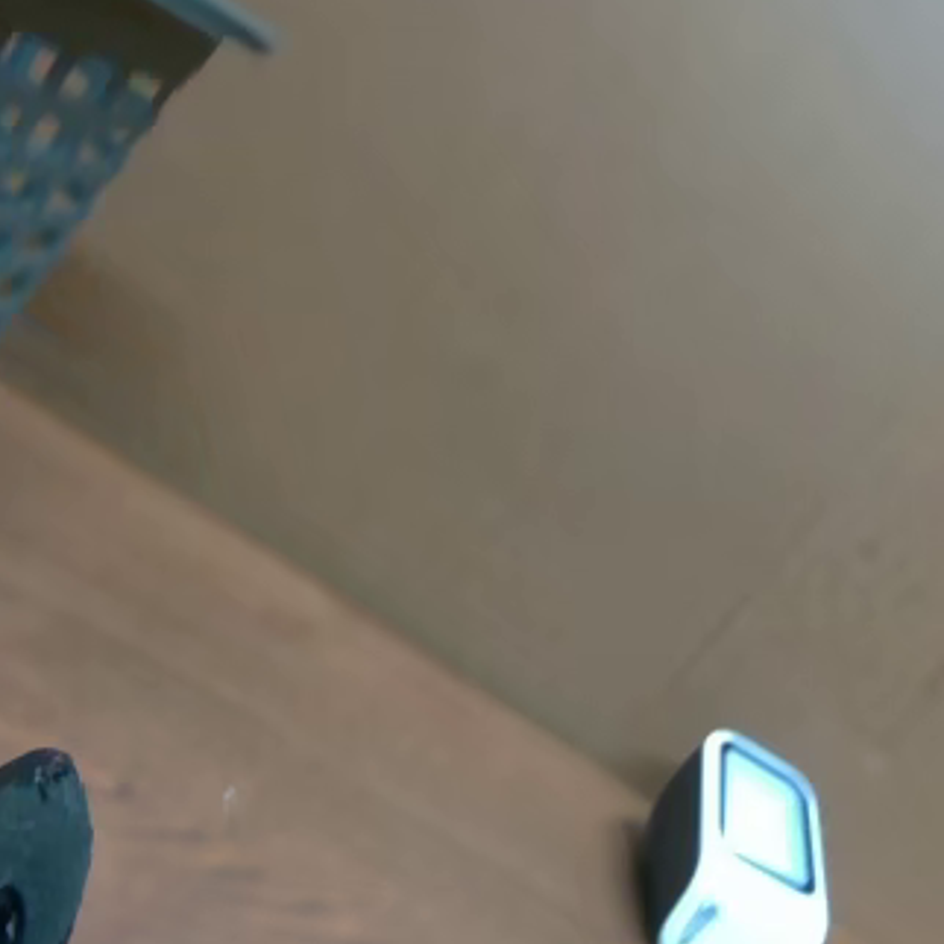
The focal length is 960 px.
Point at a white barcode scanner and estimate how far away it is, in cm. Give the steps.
Pixel: (734, 878)
Endpoints: (643, 861), (822, 861)
Size in the image = 822 - 643 = 179 px
True size ≈ 10.5 cm
Depth = focal length · true size / size in the image = 960 · 10.5 / 179 = 56.3 cm
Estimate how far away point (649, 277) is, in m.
0.61
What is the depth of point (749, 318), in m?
0.61
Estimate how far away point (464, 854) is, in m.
0.49
